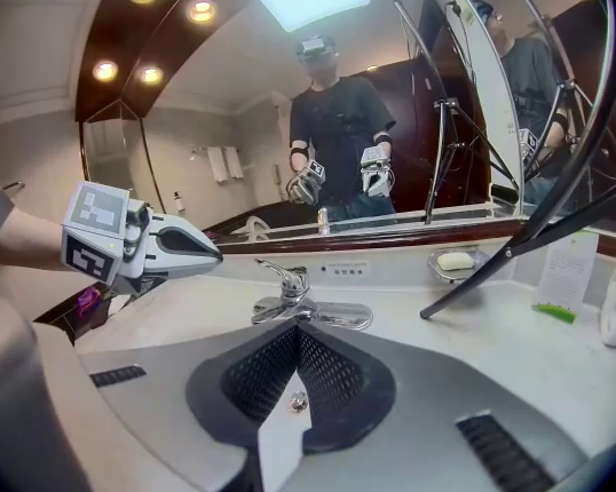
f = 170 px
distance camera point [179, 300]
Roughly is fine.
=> approximately 50 centimeters
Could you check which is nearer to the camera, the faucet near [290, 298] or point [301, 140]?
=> the faucet near [290, 298]
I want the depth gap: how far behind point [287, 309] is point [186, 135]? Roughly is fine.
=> approximately 92 centimeters
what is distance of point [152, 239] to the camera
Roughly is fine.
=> approximately 17 centimeters
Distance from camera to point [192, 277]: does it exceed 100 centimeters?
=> no
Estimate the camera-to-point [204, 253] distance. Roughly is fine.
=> approximately 22 centimeters
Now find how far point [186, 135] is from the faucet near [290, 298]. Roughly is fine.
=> approximately 179 centimeters
